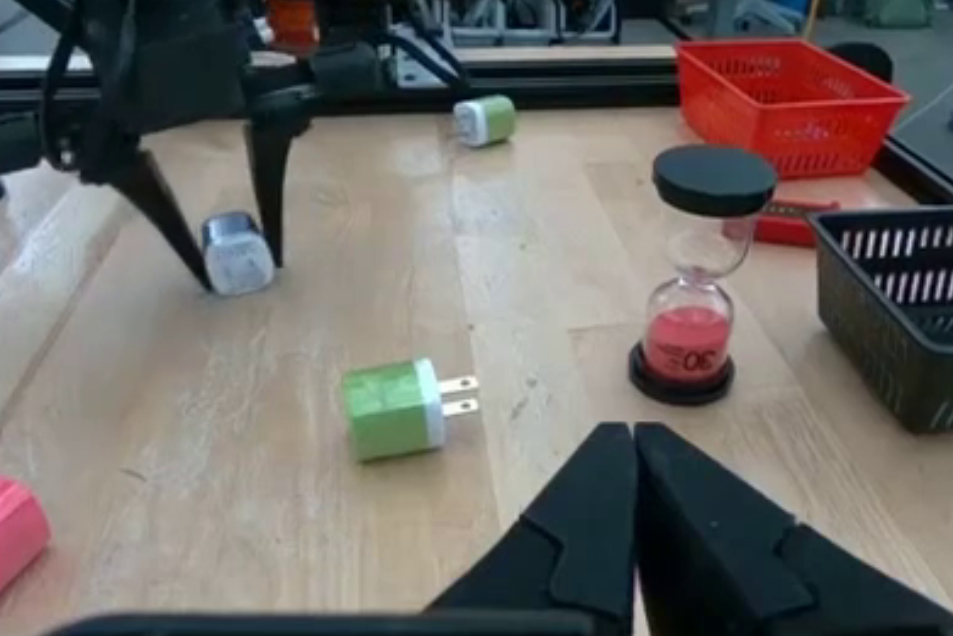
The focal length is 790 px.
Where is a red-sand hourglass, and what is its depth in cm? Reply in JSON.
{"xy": [712, 181], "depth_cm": 28.7}
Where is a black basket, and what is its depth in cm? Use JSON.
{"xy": [920, 266], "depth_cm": 38.4}
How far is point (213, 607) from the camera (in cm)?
24.3
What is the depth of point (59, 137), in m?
0.34
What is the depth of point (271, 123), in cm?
37.1
